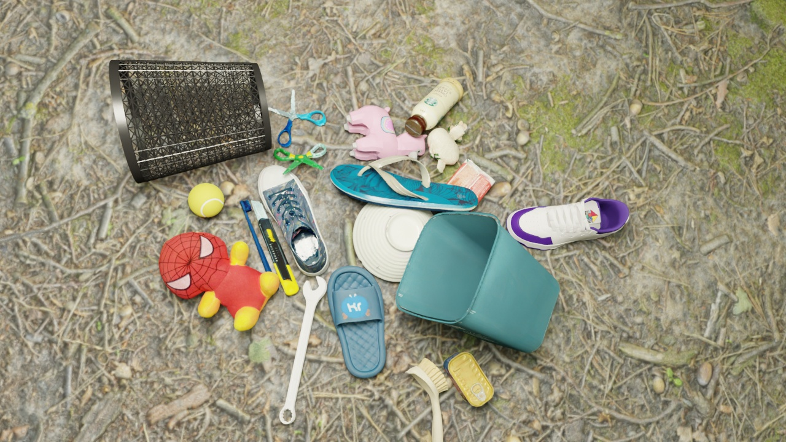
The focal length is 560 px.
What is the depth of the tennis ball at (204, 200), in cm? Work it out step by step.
Edges: (187, 200), (224, 200)
True size parallel to the image plane ≈ 7.0 cm
Size in pixels = 224 - 187 = 37 px
Depth = focal length · true size / size in pixels = 560 · 7.0 / 37 = 105.9 cm
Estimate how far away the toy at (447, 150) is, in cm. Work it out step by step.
Edges: (440, 127), (440, 173)
True size parallel to the image plane ≈ 9.3 cm
Size in pixels = 173 - 127 = 46 px
Depth = focal length · true size / size in pixels = 560 · 9.3 / 46 = 113.2 cm
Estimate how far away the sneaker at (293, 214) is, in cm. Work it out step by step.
Edges: (267, 167), (325, 271)
True size parallel to the image plane ≈ 22.9 cm
Size in pixels = √((325 - 267)² + (271 - 167)²) = 119 px
Depth = focal length · true size / size in pixels = 560 · 22.9 / 119 = 107.8 cm
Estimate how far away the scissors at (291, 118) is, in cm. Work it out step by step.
Edges: (277, 141), (324, 112)
True size parallel to the image plane ≈ 11.2 cm
Size in pixels = √((324 - 277)² + (141 - 112)²) = 55 px
Depth = focal length · true size / size in pixels = 560 · 11.2 / 55 = 114.0 cm
